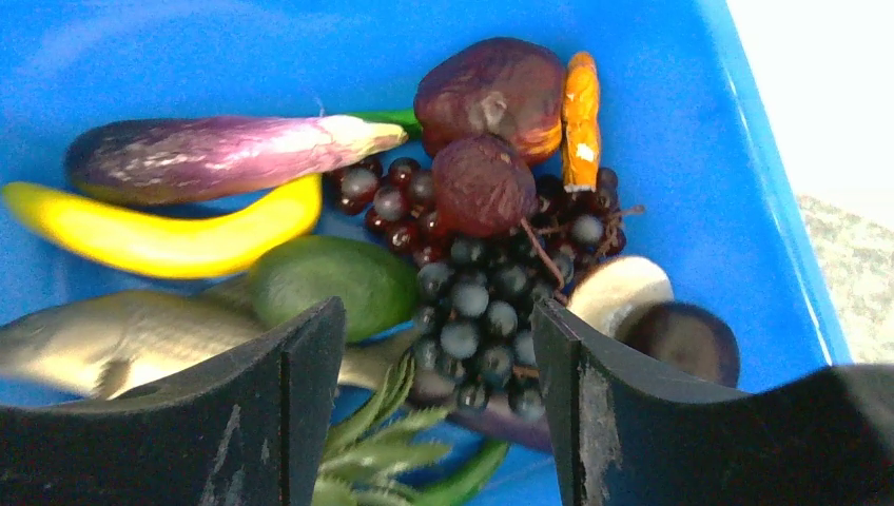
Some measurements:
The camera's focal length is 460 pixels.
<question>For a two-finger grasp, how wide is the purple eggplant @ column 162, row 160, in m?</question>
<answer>I'd estimate 0.039 metres.</answer>
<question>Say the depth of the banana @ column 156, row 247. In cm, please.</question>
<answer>About 23.2 centimetres.</answer>
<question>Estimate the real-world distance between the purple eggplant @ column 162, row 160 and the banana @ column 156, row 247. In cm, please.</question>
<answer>My estimate is 4.4 centimetres.</answer>
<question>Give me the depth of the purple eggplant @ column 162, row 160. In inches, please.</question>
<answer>Looks like 8.8 inches.</answer>
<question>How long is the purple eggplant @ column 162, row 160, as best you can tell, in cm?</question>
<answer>15.2 centimetres or so.</answer>
